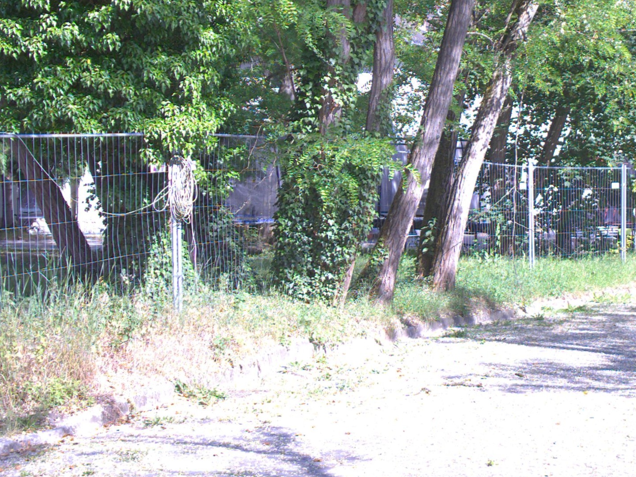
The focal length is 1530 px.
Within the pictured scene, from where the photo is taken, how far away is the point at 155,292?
1516 cm

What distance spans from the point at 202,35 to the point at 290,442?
4836 mm

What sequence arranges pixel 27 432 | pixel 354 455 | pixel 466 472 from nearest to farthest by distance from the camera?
1. pixel 466 472
2. pixel 354 455
3. pixel 27 432

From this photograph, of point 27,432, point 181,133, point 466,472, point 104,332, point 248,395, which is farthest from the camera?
point 181,133

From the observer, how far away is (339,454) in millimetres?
9125

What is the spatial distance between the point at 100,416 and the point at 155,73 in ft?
12.4

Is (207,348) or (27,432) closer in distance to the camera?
(27,432)

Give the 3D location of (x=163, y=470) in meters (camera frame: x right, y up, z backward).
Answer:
(-0.89, -1.33, -8.83)

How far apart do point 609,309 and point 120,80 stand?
9.21 m

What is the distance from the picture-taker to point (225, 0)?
13.6m

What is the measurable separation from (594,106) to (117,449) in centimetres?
1918

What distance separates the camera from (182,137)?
13517 mm

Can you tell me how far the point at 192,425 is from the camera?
1050 centimetres

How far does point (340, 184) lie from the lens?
15342 mm

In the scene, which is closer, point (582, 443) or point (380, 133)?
point (582, 443)

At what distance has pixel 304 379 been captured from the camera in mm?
13643

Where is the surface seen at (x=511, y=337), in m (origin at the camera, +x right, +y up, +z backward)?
(2.10, -1.07, -16.54)

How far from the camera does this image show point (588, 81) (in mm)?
27335

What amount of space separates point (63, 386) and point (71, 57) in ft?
12.4

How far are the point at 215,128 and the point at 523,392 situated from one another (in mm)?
3780

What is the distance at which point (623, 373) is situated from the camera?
518 inches

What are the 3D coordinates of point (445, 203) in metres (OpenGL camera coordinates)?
(1.64, 0.45, -19.60)
